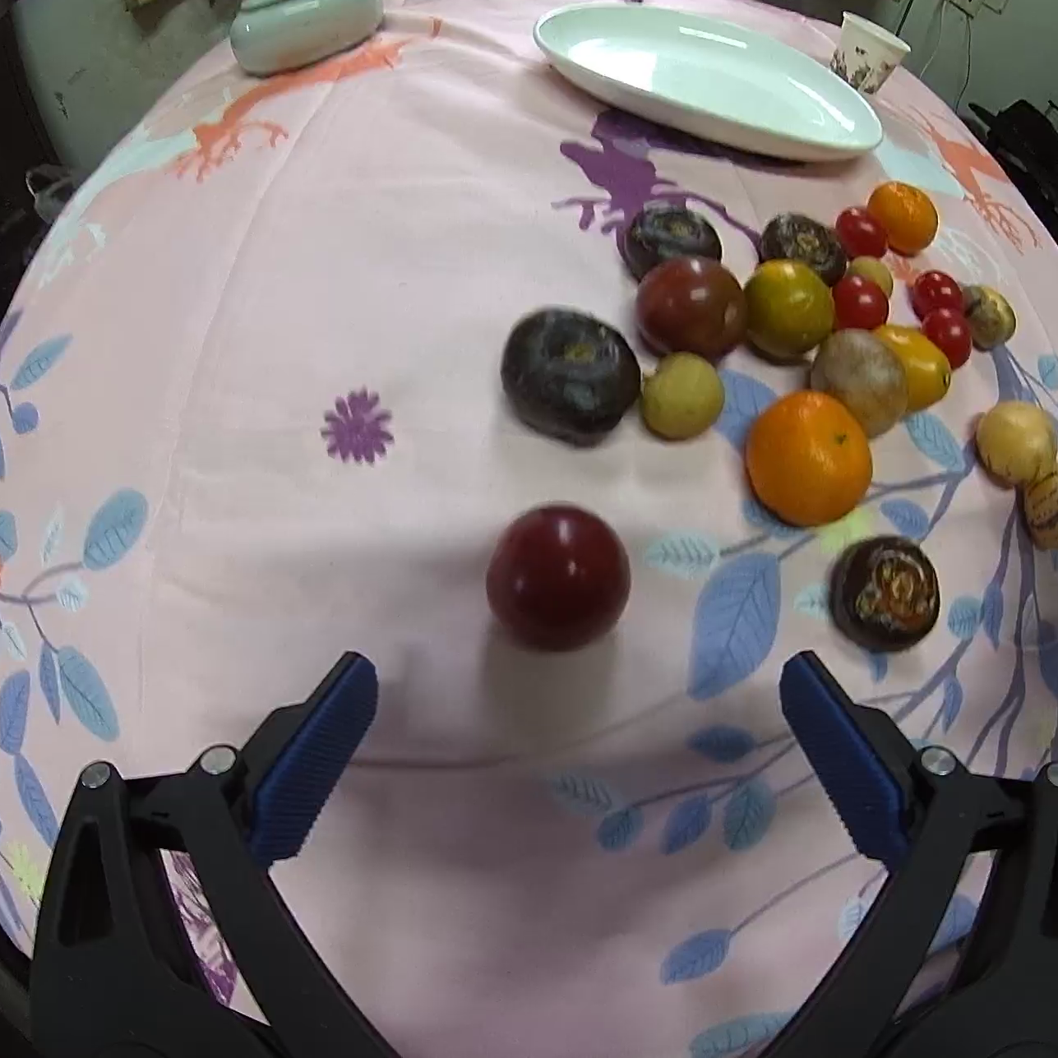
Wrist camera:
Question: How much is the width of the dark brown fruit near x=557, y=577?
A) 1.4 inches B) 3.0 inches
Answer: A)

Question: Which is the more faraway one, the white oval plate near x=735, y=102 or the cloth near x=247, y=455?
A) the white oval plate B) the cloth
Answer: A)

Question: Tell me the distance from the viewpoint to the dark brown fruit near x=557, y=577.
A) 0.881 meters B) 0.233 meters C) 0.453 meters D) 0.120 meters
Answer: D)

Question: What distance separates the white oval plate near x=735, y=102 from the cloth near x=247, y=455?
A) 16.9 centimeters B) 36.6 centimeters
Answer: B)

